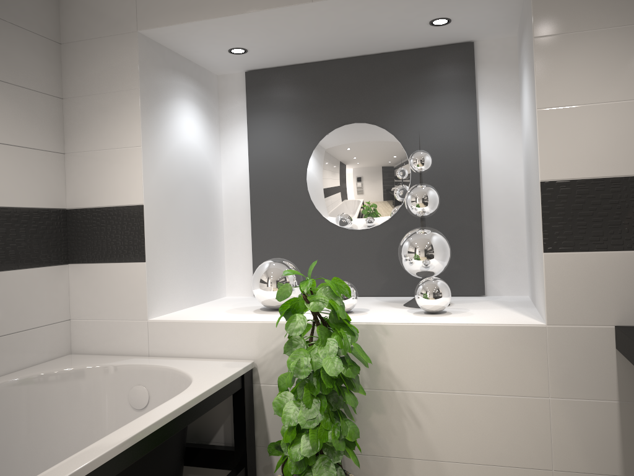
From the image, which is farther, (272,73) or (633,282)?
(272,73)

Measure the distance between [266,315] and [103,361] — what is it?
78 cm

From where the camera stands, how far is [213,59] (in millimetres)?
3152

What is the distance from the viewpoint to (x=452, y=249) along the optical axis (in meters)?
3.03

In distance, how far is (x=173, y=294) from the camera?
2.87 metres

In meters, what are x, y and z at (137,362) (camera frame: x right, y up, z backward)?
(-0.82, -0.65, -2.52)

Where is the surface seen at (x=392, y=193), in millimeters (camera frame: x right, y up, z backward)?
(425, 148, -3099)

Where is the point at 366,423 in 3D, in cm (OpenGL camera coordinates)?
(21, -86, -233)

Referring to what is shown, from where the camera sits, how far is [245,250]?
3.42 metres

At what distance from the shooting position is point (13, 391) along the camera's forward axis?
230 centimetres

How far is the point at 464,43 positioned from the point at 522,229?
1.06 meters

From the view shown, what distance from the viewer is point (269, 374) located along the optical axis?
8.07 feet

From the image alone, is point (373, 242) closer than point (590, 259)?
No

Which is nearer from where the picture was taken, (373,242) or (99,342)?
(99,342)

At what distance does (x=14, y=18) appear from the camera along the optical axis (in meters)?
2.52

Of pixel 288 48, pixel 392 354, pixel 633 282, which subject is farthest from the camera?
pixel 288 48

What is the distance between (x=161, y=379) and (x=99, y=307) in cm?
56

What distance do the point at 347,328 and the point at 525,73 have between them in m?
1.43

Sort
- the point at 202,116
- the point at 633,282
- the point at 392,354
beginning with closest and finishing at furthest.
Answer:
the point at 633,282, the point at 392,354, the point at 202,116

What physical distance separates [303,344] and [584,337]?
1070 mm

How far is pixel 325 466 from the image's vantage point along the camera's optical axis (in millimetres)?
2019

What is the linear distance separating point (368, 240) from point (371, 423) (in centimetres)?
113

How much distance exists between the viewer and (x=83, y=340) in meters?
2.75
